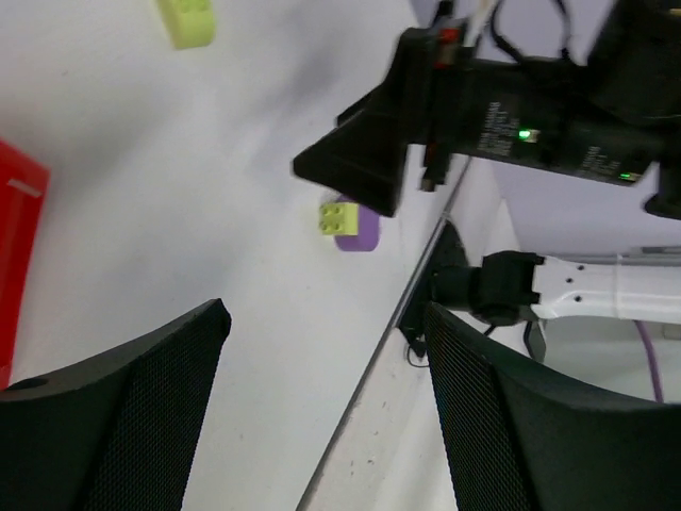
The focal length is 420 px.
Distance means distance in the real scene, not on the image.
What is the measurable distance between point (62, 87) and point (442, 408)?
0.274m

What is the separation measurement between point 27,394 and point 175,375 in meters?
0.042

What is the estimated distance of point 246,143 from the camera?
1.141ft

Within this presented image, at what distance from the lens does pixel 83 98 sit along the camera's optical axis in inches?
10.03

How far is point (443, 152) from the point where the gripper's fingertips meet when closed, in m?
0.132

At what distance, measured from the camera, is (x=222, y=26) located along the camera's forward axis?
330 millimetres

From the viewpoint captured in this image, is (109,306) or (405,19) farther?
(405,19)

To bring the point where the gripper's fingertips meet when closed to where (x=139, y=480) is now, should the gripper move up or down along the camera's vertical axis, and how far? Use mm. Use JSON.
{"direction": "down", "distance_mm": 30}

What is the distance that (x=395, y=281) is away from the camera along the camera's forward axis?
524 mm

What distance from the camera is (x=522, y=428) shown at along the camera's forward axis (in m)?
0.068

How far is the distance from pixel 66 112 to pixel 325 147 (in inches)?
6.19

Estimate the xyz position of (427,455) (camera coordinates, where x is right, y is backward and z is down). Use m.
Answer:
(0.129, -0.604, 0.287)

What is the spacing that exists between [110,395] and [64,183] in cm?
22.1

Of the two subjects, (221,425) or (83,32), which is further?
(221,425)

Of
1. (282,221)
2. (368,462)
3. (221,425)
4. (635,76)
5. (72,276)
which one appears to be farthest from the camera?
(368,462)

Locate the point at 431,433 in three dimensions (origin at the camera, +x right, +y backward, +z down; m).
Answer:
(0.137, -0.614, 0.260)

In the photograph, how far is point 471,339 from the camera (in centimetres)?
10.6

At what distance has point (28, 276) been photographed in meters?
0.235

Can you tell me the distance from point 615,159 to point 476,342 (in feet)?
0.553

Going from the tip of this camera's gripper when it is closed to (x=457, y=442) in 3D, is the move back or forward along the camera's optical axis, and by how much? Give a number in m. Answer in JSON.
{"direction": "back", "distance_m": 0.043}

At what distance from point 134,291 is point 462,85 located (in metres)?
0.239

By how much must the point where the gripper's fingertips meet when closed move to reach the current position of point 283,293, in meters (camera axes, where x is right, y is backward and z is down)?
(-0.045, -0.233, 0.014)

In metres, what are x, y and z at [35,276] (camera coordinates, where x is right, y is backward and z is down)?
(-0.175, -0.237, 0.010)

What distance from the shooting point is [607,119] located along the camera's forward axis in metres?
0.203

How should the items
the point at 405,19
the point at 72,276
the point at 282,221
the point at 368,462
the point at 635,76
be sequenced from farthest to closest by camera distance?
the point at 405,19, the point at 368,462, the point at 282,221, the point at 72,276, the point at 635,76

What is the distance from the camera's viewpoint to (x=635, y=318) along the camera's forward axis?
432mm

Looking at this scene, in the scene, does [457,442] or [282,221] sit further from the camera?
[282,221]
